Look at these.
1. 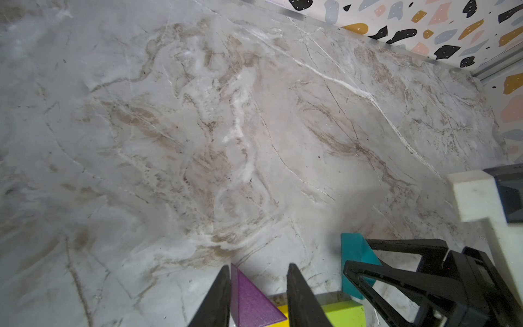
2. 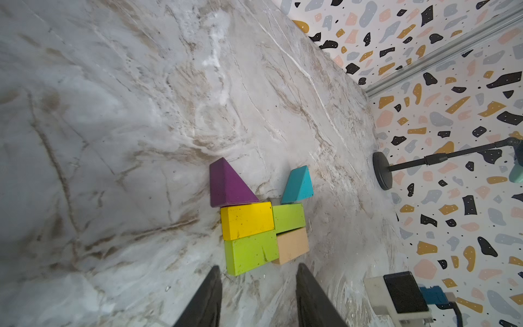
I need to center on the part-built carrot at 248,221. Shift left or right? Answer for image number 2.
Going by the photo, left.

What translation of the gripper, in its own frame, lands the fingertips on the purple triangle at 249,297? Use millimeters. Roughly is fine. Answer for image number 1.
8 mm to the left, 59 mm down and 23 mm forward, gripper frame.

